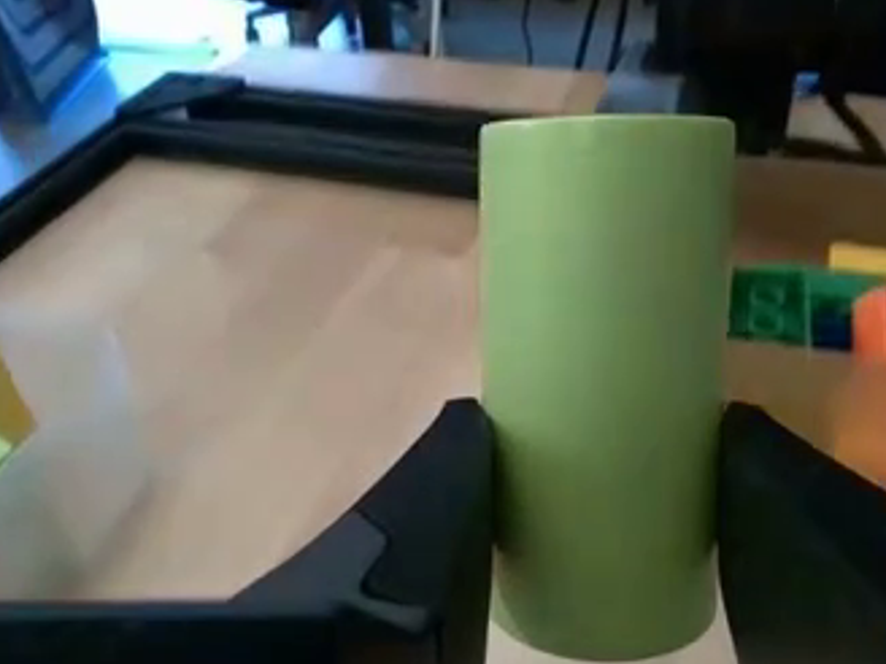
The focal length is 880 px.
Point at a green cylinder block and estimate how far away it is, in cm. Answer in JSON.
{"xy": [609, 341], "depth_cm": 9.5}
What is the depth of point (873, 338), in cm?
32.5
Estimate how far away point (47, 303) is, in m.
0.437
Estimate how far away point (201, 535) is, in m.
0.320
